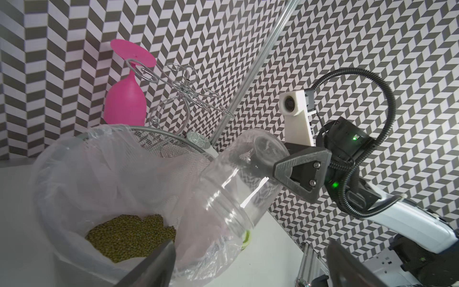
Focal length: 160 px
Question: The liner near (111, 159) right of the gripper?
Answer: no

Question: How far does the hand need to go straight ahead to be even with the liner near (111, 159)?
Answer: 15.8 centimeters

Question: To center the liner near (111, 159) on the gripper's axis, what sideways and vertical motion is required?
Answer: left by 20.6 centimeters, down by 3.4 centimeters

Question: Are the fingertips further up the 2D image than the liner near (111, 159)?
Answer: no

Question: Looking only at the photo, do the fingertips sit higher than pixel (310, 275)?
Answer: yes

